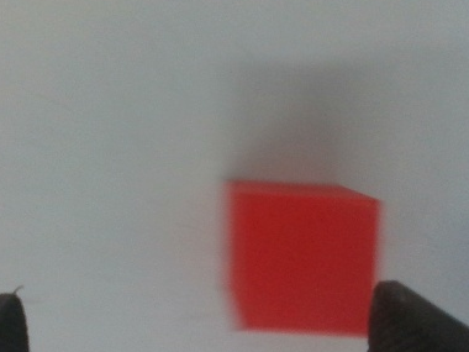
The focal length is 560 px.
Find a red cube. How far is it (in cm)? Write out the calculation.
Pixel: (301, 226)
Opposite edges: (231, 253), (374, 262)
Size in the image = sqrt((374 - 231)**2 + (262 - 253)**2) = 143 px
True size ~ 5.2 cm
Depth = focal length * true size / size in the image = 560 * 5.2 / 143 = 20.4 cm
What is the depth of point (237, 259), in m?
0.207
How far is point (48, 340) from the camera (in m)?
0.258
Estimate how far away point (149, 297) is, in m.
0.255
